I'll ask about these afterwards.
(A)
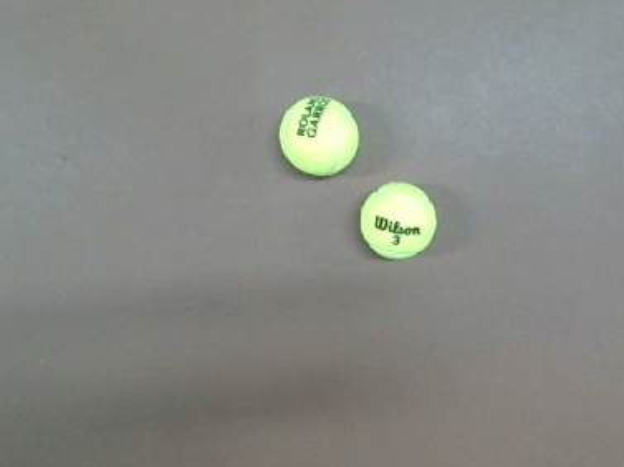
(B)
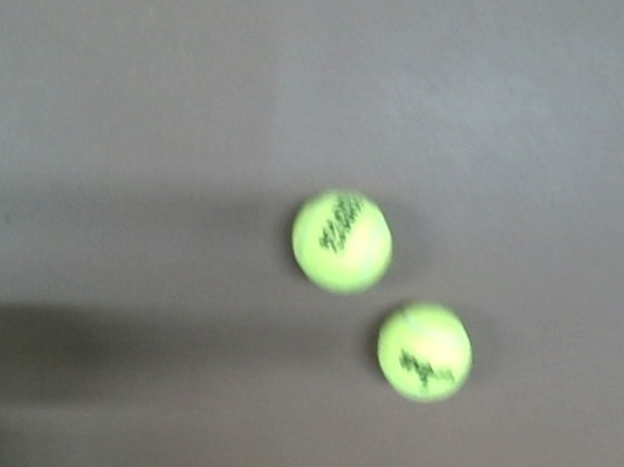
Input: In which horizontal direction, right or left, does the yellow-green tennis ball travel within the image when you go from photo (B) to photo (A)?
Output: Left.
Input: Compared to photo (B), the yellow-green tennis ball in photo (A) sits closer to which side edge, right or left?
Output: Left.
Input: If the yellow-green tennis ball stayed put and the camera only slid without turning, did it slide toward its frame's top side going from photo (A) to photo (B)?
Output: Yes.
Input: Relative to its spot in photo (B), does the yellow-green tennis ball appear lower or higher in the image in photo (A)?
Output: Higher.
